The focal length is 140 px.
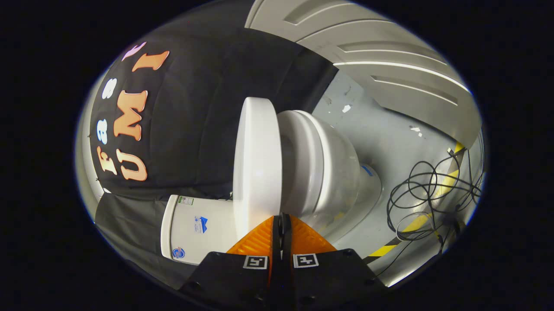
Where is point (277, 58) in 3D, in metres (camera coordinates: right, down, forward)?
(-0.026, -0.898, 0.821)

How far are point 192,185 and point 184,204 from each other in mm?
953

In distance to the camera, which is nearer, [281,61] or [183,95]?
[183,95]

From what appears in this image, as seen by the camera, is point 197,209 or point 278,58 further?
point 278,58

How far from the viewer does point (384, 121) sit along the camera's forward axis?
18.04 inches

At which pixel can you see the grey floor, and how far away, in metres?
(381, 138), 0.467 metres

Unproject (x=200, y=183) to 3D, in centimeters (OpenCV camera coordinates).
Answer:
(-86.3, 31.1, 128.6)

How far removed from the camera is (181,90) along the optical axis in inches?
27.30

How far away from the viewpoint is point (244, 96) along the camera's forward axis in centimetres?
94.5

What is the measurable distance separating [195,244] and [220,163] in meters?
1.007

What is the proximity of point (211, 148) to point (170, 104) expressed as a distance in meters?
0.584

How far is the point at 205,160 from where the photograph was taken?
3.799 ft

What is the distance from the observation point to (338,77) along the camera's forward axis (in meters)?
0.912

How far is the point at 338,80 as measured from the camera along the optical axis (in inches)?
35.30

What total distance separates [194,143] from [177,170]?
39.6 centimetres

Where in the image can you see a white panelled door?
(389, 65)

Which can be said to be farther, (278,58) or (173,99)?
(278,58)

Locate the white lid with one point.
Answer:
(257, 159)

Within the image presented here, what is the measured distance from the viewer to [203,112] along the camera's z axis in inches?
34.93

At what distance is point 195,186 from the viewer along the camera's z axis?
4.188 feet
